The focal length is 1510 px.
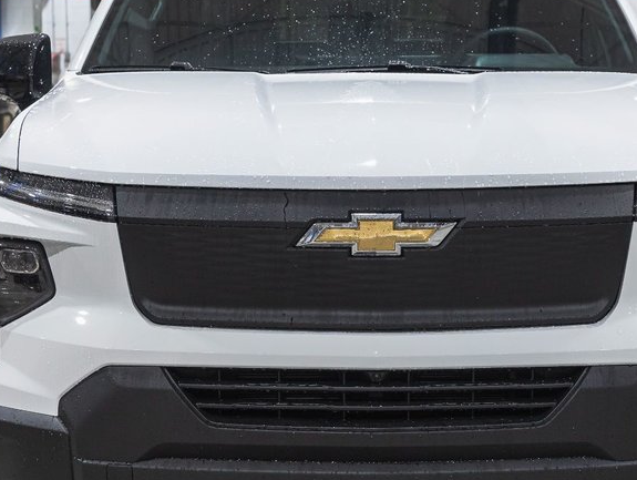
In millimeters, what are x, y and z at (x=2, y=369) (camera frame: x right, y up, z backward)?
(-583, -240, -2804)

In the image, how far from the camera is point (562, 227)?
107 inches

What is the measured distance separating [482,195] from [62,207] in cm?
77

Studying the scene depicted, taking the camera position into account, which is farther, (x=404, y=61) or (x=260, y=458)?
(x=404, y=61)

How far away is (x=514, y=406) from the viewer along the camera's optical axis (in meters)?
2.68

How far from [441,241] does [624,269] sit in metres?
0.34

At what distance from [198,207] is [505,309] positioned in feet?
1.91

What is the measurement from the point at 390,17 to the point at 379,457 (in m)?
1.52

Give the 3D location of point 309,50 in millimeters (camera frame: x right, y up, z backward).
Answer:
(-22, 470, -3755)

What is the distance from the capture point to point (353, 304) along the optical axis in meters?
2.70

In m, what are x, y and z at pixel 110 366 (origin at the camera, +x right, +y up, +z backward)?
(-0.37, -0.22, -2.69)

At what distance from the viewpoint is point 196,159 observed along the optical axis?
276 centimetres

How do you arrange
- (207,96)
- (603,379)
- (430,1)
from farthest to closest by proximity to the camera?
(430,1)
(207,96)
(603,379)

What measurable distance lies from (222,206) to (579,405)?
73cm

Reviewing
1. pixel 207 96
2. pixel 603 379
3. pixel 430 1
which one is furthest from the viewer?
pixel 430 1

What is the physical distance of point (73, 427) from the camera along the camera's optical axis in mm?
2719

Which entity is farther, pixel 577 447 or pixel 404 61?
pixel 404 61

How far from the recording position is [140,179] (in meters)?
2.75

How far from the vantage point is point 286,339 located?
106 inches

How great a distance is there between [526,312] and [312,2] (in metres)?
1.44

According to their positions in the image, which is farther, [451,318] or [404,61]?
[404,61]

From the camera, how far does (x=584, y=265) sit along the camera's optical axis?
272cm

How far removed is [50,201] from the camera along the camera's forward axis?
110 inches
